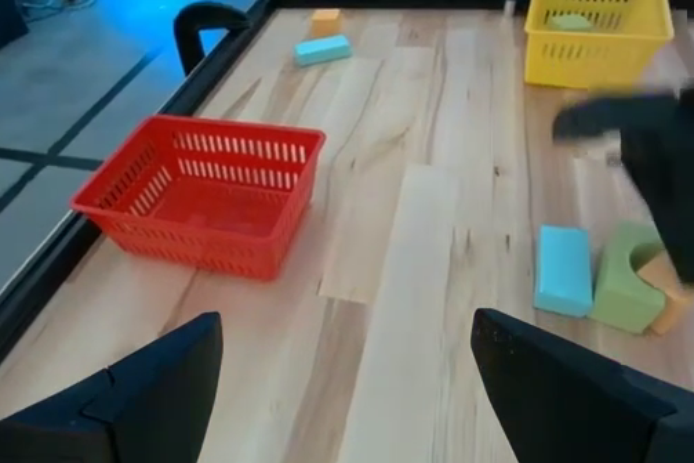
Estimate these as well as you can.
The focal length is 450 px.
Input: Would the hand remain short of the light blue block at 563,292 following a 200mm forward move along its axis? Return a boolean.
Output: false
Input: From the jaws, how far left or right is the light blue block at 563,292?
Output: 142mm to the right
Input: tool tip to the green block at 629,303, distance please
Output: approx. 220mm
Input: if the hand moves 60mm straight ahead, does it still fall short of the orange block at 657,271
Return a boolean.
Output: true
Input: How far apart sideways are the gripper tips and the orange block at 657,271, and in what direction?
Output: 188mm to the right
